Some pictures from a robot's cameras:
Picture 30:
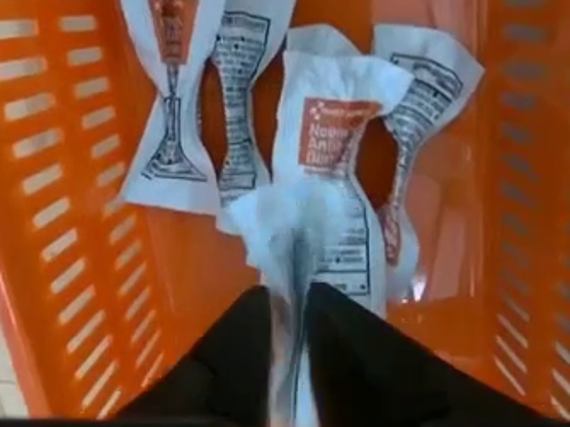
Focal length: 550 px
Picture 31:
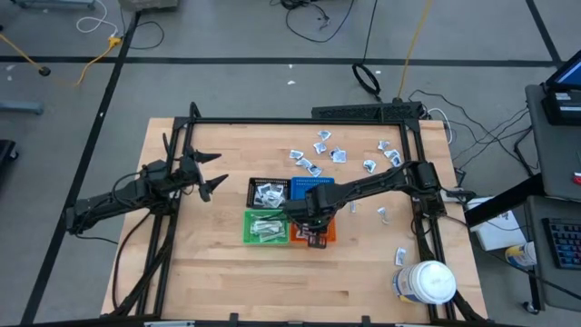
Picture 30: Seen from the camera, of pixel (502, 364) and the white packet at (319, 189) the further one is pixel (502, 364).
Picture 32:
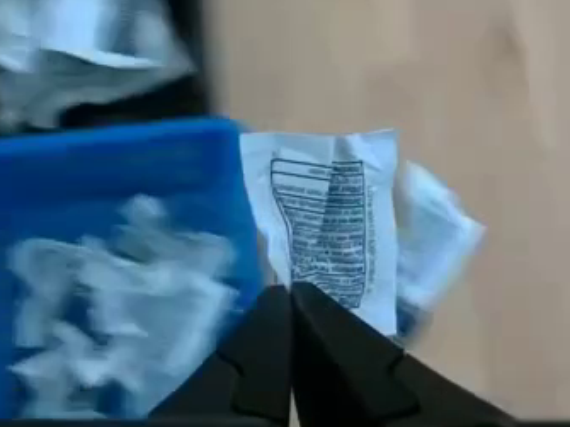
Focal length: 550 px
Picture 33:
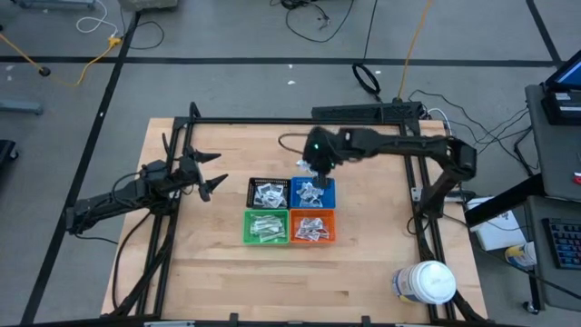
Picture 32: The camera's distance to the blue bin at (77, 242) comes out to 23.0 centimeters.
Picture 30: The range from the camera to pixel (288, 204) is 12.3 centimeters.
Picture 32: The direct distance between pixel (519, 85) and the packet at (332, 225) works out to 19.5 centimeters.
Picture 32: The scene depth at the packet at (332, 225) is 12.2 centimeters.
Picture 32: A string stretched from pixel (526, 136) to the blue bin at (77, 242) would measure 21.2 centimeters.
